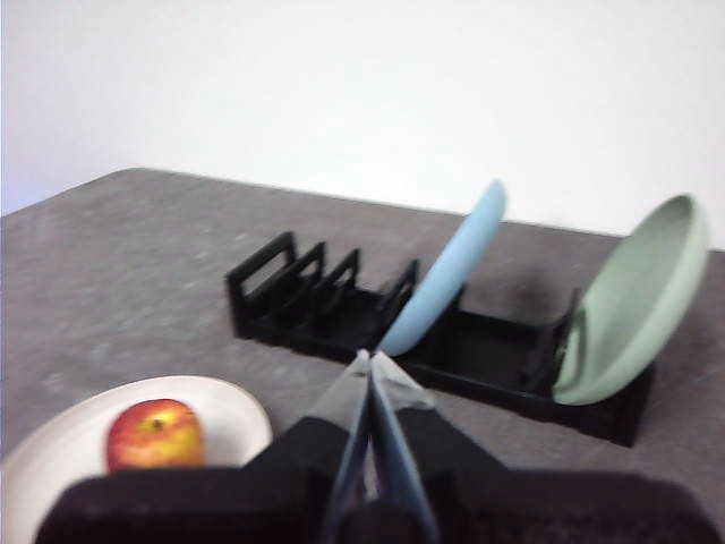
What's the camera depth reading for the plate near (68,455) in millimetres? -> around 425 mm
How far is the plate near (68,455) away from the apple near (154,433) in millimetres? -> around 125 mm
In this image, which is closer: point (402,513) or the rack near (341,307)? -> point (402,513)
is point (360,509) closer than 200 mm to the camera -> yes
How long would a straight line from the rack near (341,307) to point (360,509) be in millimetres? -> around 506 mm
